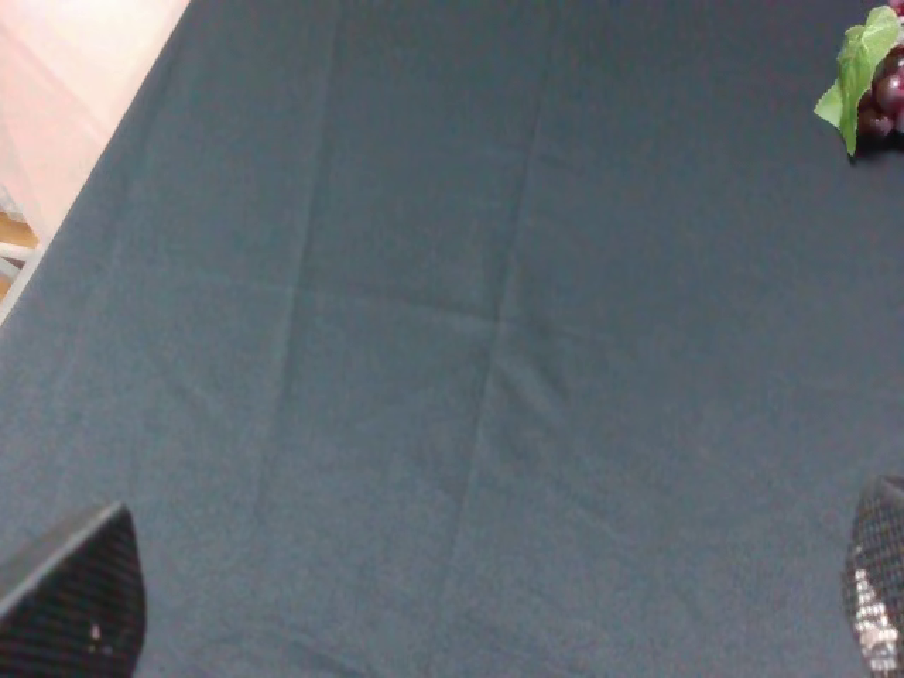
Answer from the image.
gripper pushed 0.21 meters where it points... still short of the green leaf at x=867, y=45?
(1) Yes
(2) No
(1)
What planar move lines the claw up with the green leaf at x=867, y=45, no forward motion?
(1) left 0.22 meters and down 0.04 meters
(2) right 0.22 meters and down 0.04 meters
(3) left 0.22 meters and up 0.04 meters
(4) right 0.22 meters and up 0.04 meters
(4)
